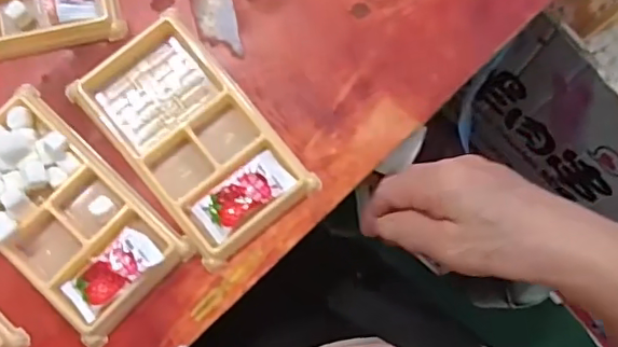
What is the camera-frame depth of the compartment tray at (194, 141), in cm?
35.1
